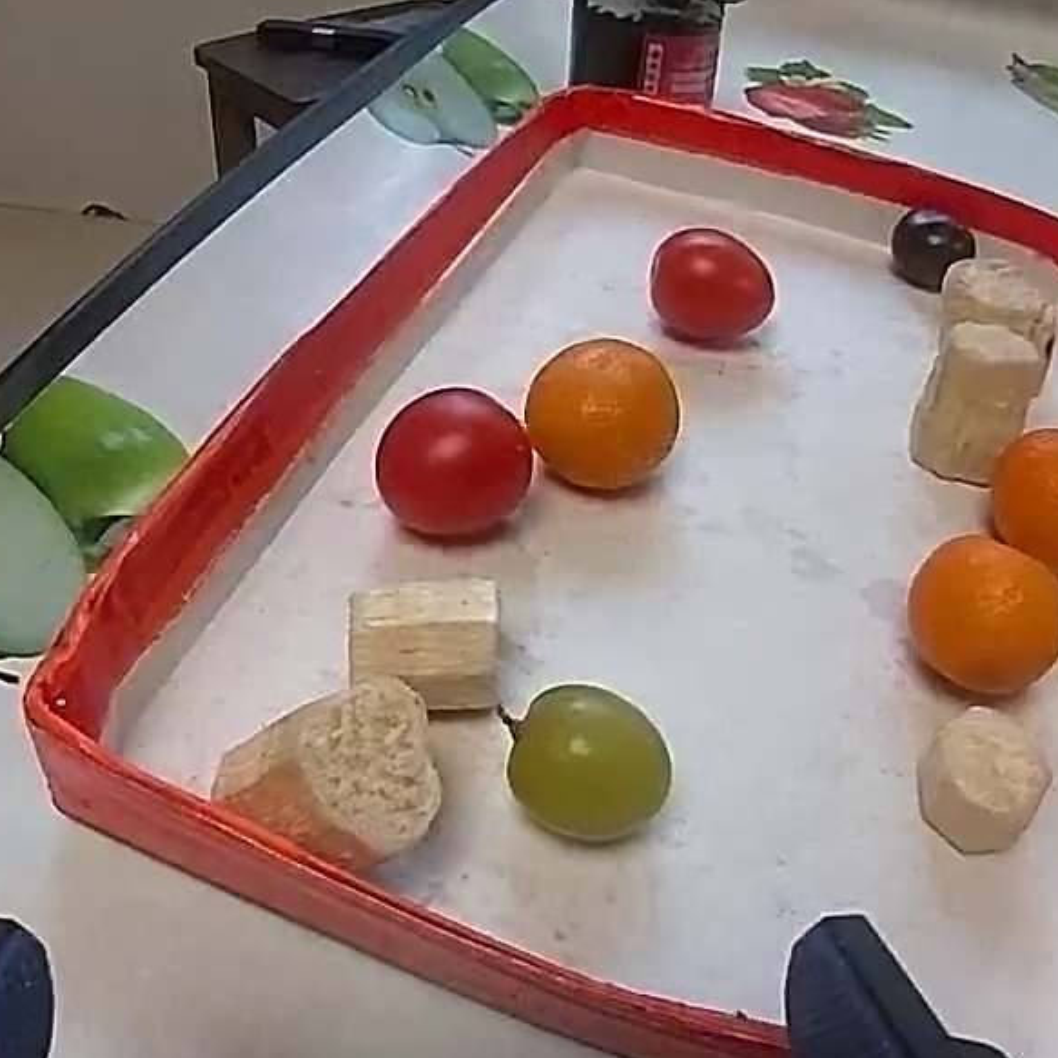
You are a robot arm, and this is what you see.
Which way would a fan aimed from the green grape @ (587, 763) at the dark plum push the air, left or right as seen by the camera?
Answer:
right
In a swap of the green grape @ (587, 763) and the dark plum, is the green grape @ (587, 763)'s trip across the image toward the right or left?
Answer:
right
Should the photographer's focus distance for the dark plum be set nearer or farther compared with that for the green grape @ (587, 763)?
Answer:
farther
